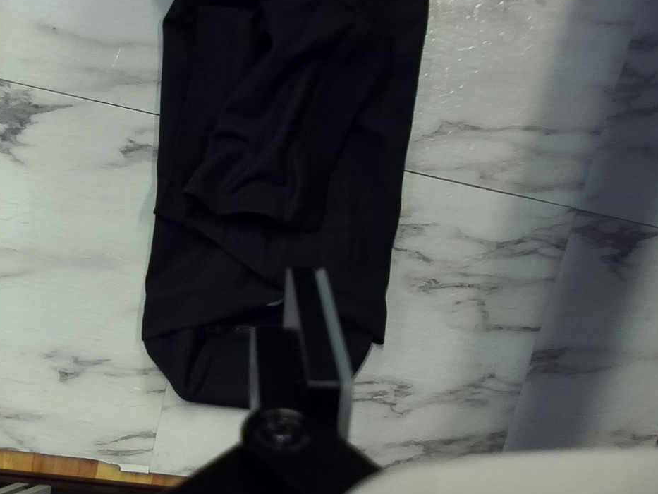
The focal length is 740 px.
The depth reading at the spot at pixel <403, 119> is 584mm.
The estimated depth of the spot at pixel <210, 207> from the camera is 522mm.
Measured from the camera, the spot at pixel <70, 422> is 546mm away.
